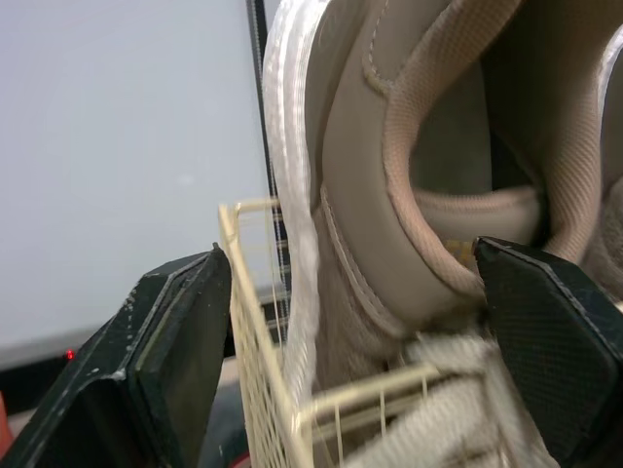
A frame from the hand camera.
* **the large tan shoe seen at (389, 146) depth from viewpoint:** 9cm.
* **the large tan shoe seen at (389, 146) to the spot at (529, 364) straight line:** 5cm.
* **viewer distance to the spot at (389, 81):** 8cm.
